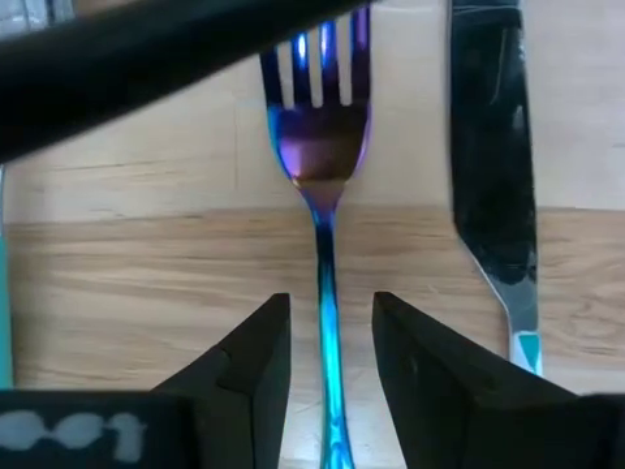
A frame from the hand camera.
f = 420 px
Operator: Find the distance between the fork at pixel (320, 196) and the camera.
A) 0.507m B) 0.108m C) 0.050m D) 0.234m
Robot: B)
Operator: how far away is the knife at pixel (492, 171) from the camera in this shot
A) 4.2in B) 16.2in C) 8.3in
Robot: A)
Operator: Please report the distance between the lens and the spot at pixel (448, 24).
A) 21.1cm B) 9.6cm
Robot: B)
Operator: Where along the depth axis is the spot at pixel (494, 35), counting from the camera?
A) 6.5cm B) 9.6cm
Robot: B)
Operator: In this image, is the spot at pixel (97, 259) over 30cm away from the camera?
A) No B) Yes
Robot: A)
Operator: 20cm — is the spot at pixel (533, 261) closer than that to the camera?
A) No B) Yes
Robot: B)
